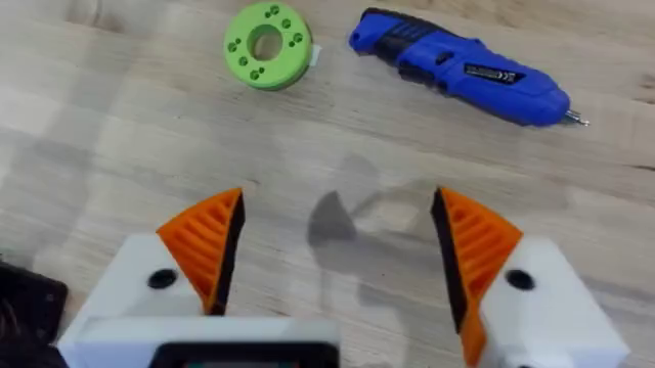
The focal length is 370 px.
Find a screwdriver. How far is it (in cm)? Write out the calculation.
Location: (461, 65)
Edge pixels: (357, 24), (579, 116)
Size in the image = sqrt((579 - 357)^2 + (116 - 24)^2) = 240 px
Physical size ≈ 22.5 cm
Depth = focal length * physical size / size in the image = 370 * 22.5 / 240 = 34.7 cm
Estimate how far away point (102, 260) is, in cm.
42.0
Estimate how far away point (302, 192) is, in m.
0.389
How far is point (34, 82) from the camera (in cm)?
43.4
